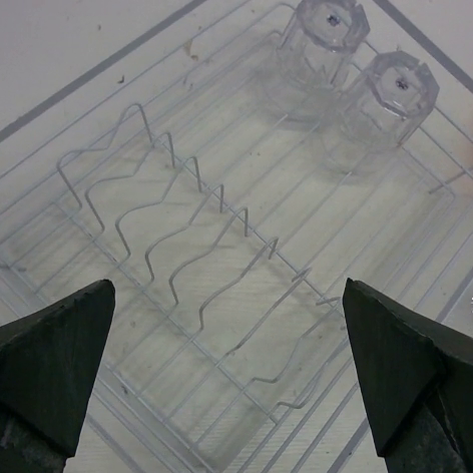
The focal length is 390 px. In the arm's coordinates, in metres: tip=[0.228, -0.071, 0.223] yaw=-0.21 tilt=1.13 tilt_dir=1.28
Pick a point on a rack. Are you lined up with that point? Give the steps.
Rack: pixel (212, 204)
Where the gripper would land if lowered vertically: (191, 336)
Offset right in the picture ≈ 0.015 m
Offset up in the picture ≈ 0.127 m
Picture right, in the arm's axes = (cos(yaw), sin(yaw)) = (cos(-0.21), sin(-0.21)) = (0.978, -0.208)
Picture up, in the arm's axes = (-sin(yaw), cos(yaw)) = (0.208, 0.978)
Move = offset right * picture right + offset up * picture up = 0.015 * (0.978, -0.208) + 0.127 * (0.208, 0.978) = (0.041, 0.121) m
Target = tip + move = (0.228, -0.071) + (0.041, 0.121) = (0.269, 0.050) m
Length of the move = sqrt(0.041^2 + 0.121^2) = 0.128 m
Lined up (within 0.02 m)? 0.128 >= 0.02, so no
